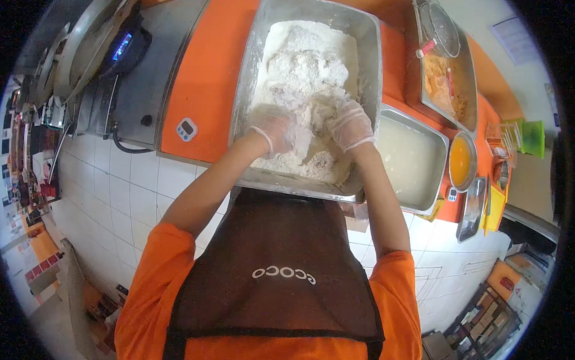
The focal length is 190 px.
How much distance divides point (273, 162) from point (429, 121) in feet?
1.896

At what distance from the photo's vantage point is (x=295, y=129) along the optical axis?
43.6 centimetres

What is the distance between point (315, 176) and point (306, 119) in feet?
0.496

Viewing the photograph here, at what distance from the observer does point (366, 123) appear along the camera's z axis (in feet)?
1.199

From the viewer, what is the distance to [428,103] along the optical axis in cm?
38.9

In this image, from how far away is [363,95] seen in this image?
44.4 centimetres

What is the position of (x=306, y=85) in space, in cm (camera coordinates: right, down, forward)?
(5.4, -25.0, 45.4)

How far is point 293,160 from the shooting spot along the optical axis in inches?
18.96

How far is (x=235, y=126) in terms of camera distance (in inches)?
14.93

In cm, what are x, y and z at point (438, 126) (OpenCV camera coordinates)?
(56.2, -19.5, 50.8)

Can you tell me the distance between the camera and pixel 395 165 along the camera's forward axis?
503mm

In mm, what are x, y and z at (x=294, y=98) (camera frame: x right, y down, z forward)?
(20, -214, 461)

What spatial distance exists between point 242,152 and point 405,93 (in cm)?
58.9

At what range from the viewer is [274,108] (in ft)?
1.359

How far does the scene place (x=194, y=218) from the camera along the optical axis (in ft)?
0.970
